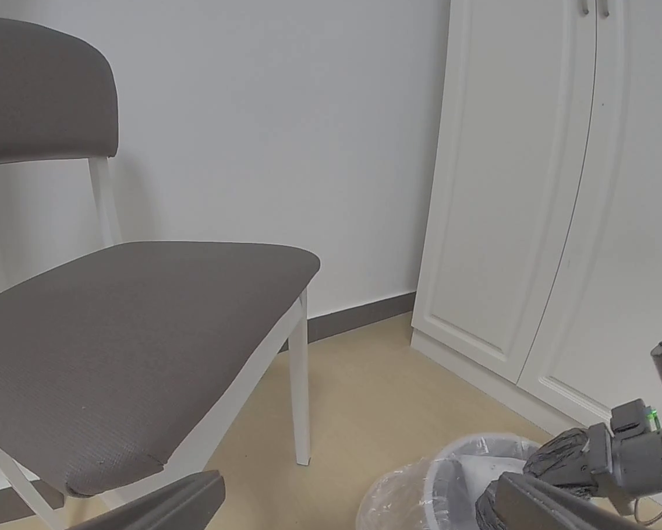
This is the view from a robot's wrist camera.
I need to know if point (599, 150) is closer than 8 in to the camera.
nope
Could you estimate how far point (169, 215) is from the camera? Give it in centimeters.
I'd estimate 67.1 cm.
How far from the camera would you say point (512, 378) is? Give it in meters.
Roughly 0.674 m.
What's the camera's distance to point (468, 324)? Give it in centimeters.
It's 78.6 cm away.
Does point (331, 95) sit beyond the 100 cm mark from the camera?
nope
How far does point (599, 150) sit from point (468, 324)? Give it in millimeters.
Looks like 547 mm.
